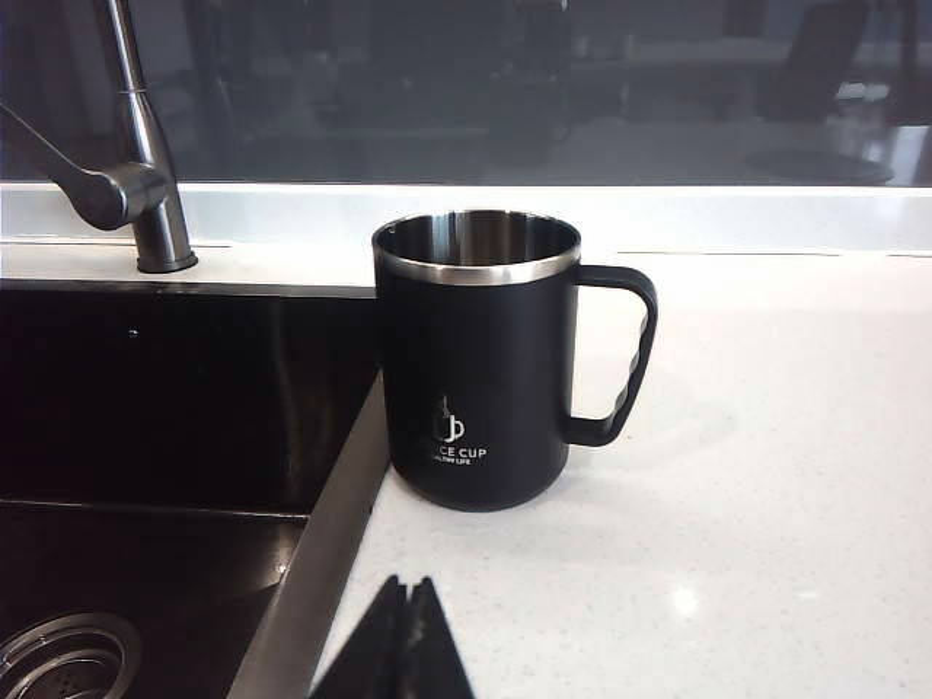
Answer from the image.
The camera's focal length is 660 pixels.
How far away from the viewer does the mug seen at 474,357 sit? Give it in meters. That's 0.240 meters.
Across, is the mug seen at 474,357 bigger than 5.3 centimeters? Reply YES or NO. YES.
